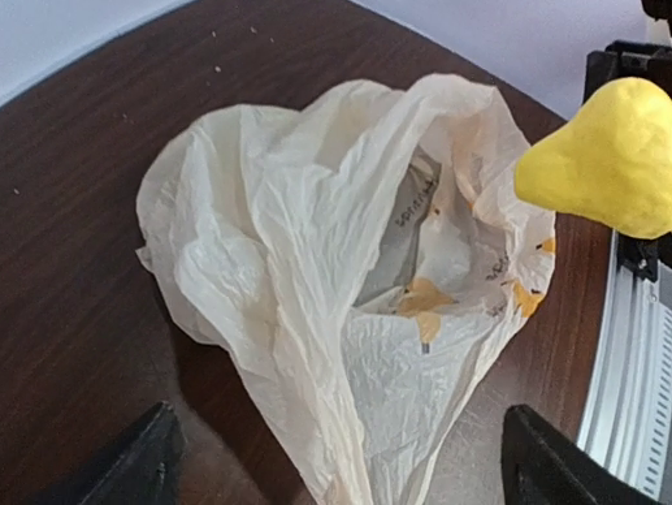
side offset from the jaws to the yellow fruit at pixel <616, 167>: 107 mm to the right
Aim at the yellow fruit at pixel <616, 167> image vertical direction: Up
sensor-to-yellow fruit at pixel <616, 167> distance: 147 mm
tool tip to the plastic bag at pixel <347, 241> along axis: 129 mm
